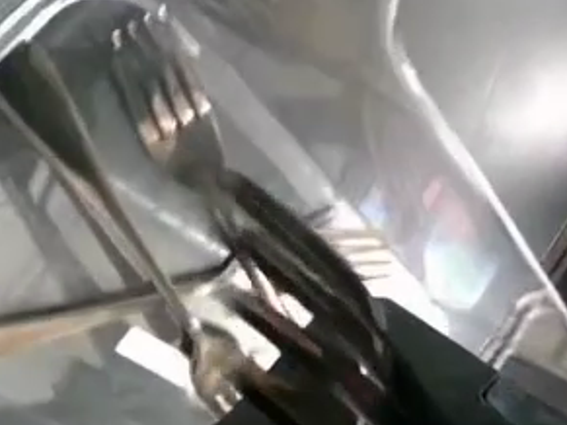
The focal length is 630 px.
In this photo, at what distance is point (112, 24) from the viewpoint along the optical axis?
0.186 meters

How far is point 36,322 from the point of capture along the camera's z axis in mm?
196

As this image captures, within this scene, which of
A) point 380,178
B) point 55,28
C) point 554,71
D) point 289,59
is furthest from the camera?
point 554,71

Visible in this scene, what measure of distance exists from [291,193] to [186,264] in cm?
4.8

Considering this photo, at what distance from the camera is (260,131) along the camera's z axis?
0.731ft

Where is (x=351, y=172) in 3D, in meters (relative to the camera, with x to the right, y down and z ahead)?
(0.027, -0.016, 0.249)

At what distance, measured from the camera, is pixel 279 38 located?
0.709 ft

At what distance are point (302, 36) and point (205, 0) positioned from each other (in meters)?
0.038

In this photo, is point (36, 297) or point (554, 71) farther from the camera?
point (554, 71)

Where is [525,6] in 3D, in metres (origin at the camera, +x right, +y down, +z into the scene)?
(0.106, -0.090, 0.273)

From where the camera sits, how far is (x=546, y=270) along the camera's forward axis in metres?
0.334

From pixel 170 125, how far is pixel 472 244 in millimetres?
166

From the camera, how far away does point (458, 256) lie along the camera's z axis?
0.970 ft

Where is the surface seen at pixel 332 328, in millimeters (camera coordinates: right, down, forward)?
(7, 17, 90)

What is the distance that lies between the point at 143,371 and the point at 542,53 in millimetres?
223

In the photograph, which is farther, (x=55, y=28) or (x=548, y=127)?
(x=548, y=127)

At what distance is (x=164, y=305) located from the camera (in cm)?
21.7

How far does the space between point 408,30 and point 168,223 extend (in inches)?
4.66

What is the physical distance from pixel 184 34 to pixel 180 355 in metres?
0.110

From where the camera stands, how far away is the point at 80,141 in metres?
0.189

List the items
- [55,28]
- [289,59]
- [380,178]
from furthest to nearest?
[380,178]
[289,59]
[55,28]

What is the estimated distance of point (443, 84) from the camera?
261 millimetres

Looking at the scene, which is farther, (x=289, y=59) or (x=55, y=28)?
(x=289, y=59)
